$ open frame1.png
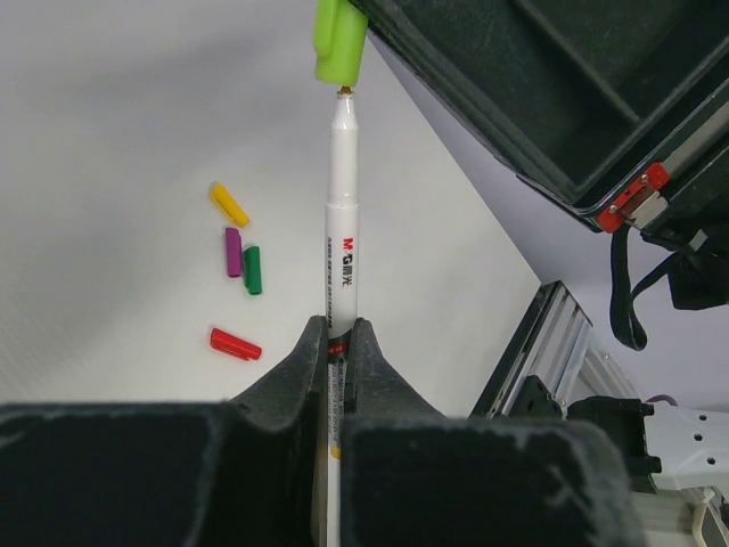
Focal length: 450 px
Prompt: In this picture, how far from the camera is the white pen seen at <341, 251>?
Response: 0.127 metres

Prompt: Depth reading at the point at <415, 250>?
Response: 0.517 metres

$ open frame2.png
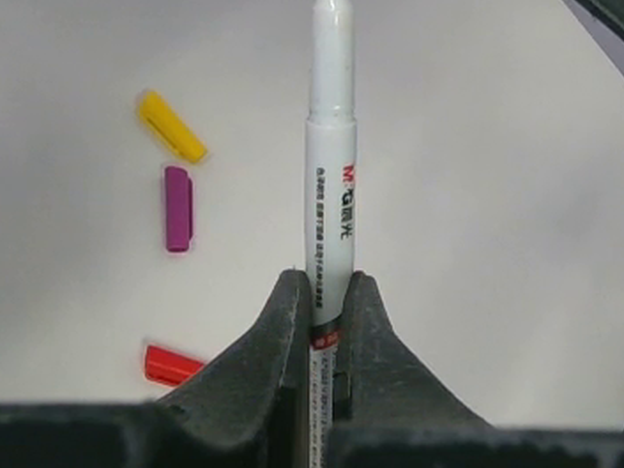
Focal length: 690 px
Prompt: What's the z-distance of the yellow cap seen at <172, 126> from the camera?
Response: 0.353 metres

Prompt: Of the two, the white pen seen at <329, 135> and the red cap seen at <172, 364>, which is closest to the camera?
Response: The white pen

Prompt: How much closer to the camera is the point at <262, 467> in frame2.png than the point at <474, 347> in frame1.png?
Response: 0.469 metres

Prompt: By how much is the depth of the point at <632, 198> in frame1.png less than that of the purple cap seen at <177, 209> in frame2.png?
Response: 0.231 metres

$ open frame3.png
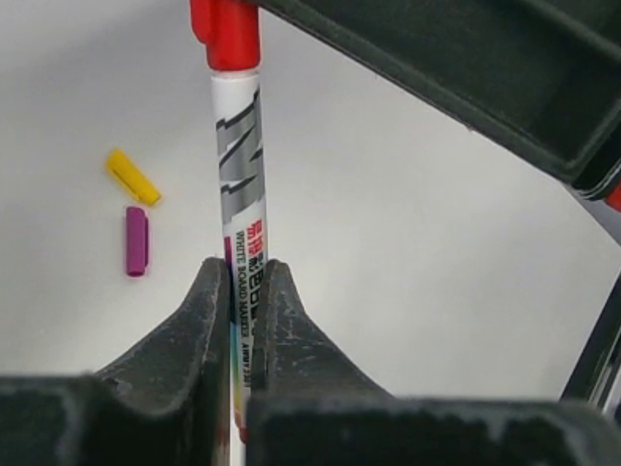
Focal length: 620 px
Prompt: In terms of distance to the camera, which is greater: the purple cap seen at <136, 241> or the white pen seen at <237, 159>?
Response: The purple cap

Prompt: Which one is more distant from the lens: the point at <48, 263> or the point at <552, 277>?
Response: The point at <552, 277>

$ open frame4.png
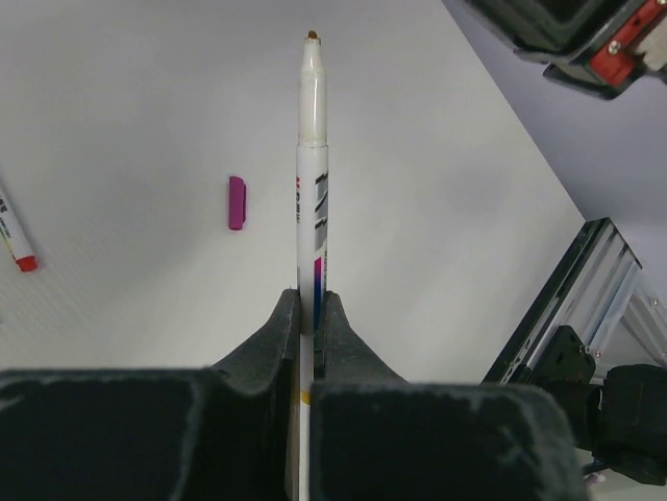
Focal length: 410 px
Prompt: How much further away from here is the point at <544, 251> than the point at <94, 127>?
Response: 0.206 metres

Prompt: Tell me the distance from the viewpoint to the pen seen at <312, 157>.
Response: 0.121 metres

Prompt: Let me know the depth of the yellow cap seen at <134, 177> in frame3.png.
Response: 0.378 metres

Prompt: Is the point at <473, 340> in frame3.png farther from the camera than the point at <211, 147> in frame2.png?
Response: Yes

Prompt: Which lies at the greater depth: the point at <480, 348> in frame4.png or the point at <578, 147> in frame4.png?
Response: The point at <578, 147> in frame4.png

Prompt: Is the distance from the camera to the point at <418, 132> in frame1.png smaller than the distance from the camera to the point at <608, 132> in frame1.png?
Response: No

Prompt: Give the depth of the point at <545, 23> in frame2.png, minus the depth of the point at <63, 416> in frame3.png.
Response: 0.487 metres

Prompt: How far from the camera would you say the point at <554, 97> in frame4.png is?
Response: 0.507 metres

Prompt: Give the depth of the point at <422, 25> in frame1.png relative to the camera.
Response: 0.099 metres

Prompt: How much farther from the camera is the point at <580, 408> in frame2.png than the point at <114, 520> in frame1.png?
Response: 0.394 metres

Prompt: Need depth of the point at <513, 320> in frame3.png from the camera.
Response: 0.493 metres

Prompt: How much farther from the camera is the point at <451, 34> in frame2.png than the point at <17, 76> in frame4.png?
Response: 0.199 metres

